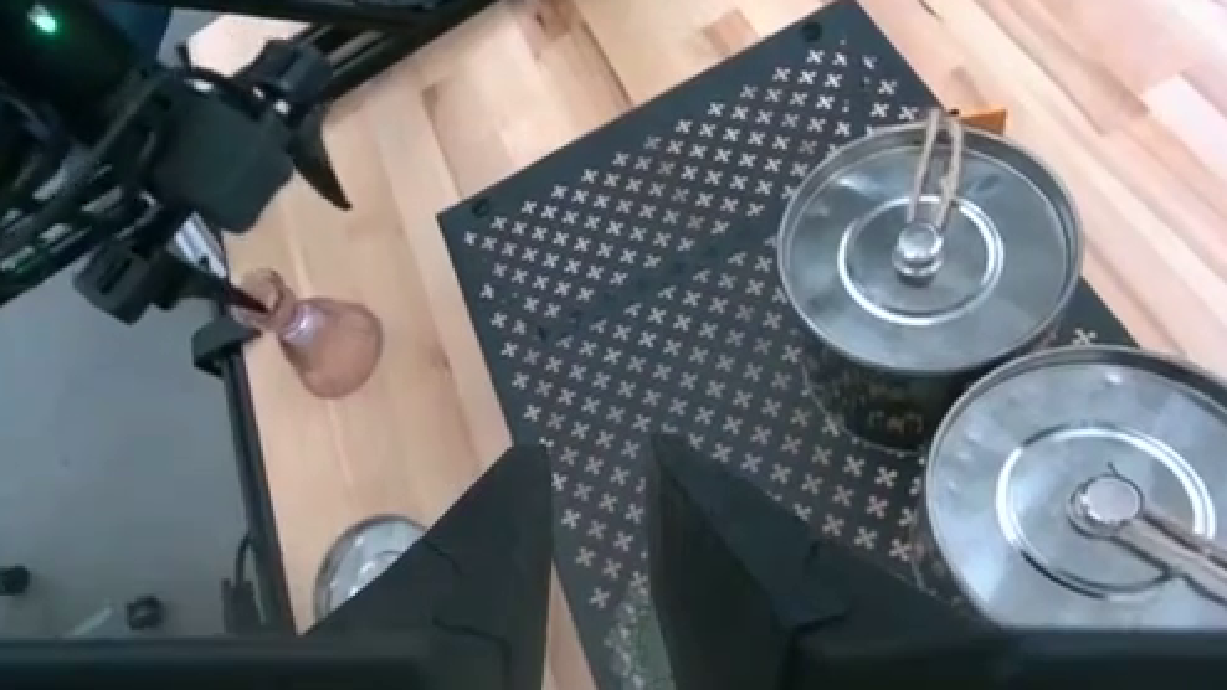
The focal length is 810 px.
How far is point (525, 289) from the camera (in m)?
0.36
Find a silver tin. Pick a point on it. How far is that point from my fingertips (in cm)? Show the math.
Where the fingertips would meet: pixel (601, 470), depth ≈ 10.9 cm
Silver tin: pixel (910, 326), depth ≈ 21.7 cm
Ahead = object depth - fingertip depth = 21.7 - 10.9 = 10.8 cm
Right of the fingertips ≈ 9.5 cm
Down from the fingertips ≈ -2.0 cm
Total distance = √(ahead² + right² + down²) = √(10.8² + 9.5² + (-2.0)²) = 14.5 cm
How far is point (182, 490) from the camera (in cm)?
163.5
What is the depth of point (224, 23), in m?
0.76
